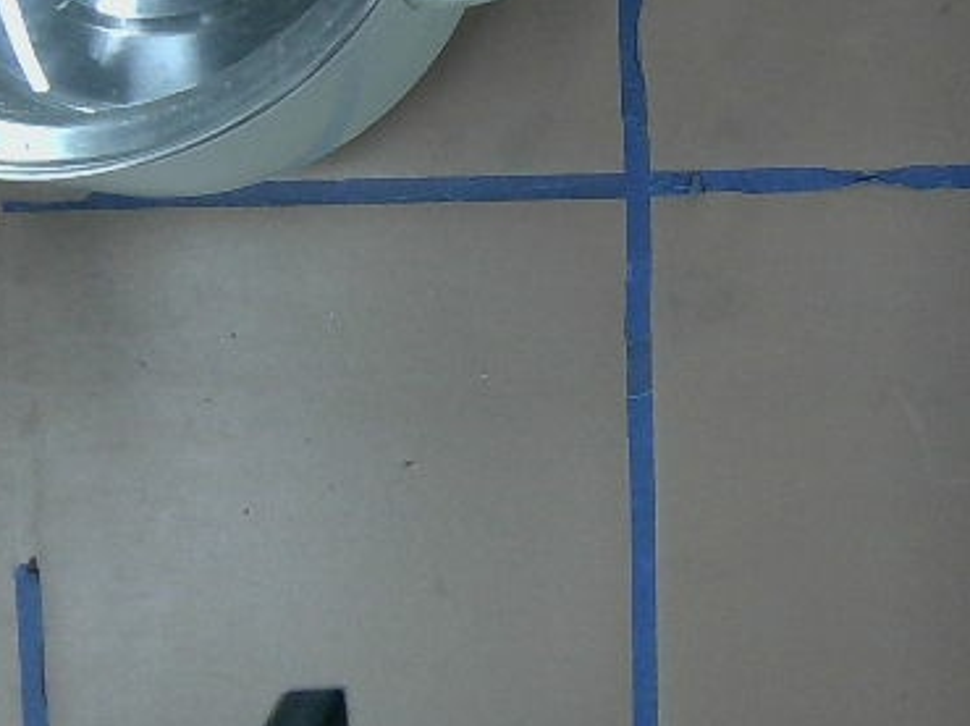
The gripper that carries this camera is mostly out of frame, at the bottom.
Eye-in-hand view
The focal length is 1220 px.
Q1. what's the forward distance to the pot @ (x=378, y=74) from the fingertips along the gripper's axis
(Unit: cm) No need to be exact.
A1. Roughly 24 cm ahead of the tips.

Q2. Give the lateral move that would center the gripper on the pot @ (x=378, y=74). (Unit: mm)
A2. Should be 92 mm left.

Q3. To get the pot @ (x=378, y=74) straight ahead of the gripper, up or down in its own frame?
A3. Move up.

